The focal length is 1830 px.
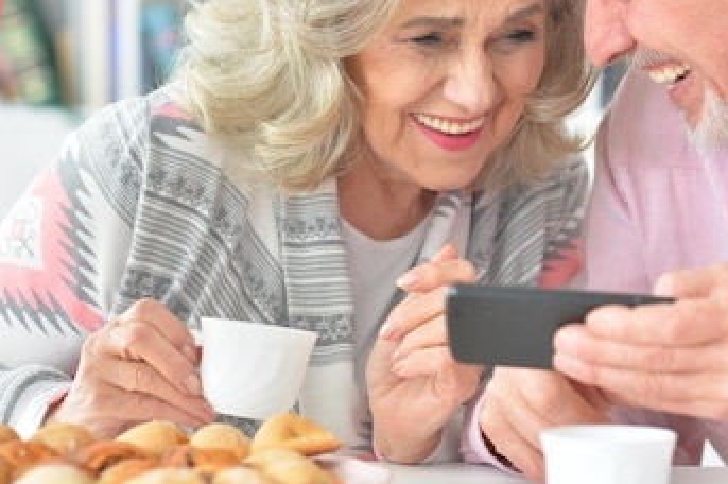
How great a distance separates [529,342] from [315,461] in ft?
0.61

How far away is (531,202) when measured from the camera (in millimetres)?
2097

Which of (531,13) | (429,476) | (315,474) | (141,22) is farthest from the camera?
(141,22)

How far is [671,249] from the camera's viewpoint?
190 centimetres

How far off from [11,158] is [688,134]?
5.63 ft

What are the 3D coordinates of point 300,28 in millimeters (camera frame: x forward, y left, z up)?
(1908, 67, 223)

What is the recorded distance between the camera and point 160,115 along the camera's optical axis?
1.96 m

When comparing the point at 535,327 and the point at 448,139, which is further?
the point at 448,139

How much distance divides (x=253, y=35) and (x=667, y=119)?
1.51ft

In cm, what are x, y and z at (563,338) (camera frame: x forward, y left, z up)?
(129, -14, -7)

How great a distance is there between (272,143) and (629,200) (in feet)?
1.24

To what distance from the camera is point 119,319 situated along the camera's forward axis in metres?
1.65

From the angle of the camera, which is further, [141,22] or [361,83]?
[141,22]

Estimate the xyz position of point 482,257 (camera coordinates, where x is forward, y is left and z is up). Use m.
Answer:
(2.06, -0.13, -0.02)

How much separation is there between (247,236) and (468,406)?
0.34 m

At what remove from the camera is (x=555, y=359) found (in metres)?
1.30

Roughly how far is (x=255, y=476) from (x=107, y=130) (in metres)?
0.83

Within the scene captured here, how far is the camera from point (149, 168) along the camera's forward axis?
1.91m

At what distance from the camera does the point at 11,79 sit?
4.23m

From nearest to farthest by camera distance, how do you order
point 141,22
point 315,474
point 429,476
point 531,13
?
point 315,474 → point 429,476 → point 531,13 → point 141,22

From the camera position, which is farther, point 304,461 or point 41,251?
point 41,251

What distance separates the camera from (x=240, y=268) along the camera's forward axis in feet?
6.46

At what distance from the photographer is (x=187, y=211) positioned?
76.0 inches
